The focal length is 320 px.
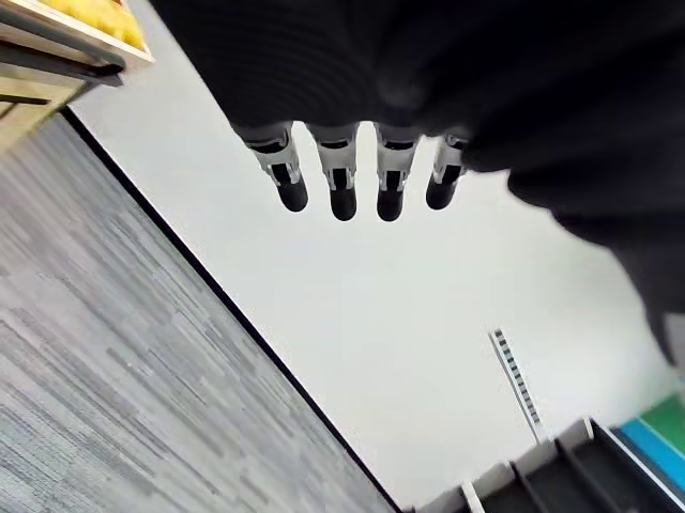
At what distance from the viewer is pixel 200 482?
0.801 metres

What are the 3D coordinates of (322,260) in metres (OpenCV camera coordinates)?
(-0.090, -0.020, 1.009)

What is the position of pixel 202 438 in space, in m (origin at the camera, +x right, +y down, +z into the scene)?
(-0.383, 0.444, 0.837)

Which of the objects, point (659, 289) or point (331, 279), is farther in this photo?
point (331, 279)

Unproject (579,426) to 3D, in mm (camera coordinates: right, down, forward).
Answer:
(996, 702, 1416)

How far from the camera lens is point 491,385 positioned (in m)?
1.276

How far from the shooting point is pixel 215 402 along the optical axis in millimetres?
898

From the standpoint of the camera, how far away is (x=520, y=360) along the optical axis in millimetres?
1245

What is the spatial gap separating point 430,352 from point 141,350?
897mm

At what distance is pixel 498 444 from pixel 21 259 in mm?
1690

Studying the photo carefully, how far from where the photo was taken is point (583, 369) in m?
1.299

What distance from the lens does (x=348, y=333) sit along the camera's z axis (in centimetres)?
112.1

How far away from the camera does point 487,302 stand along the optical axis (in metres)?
1.126

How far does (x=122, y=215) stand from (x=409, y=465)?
141.8cm

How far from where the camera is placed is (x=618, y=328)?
4.060ft

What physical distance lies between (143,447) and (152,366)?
6.86 inches

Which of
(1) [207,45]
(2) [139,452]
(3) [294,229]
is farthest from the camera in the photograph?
(3) [294,229]

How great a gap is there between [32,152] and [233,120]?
94.6 cm

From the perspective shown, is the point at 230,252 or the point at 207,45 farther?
the point at 230,252

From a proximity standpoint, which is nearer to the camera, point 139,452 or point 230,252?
point 139,452

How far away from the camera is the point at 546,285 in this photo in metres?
1.125

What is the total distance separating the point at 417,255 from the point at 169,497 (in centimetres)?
88.5

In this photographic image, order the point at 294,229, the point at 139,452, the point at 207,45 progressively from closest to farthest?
the point at 207,45 < the point at 139,452 < the point at 294,229
